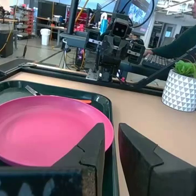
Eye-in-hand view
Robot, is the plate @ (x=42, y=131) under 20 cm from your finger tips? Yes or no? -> no
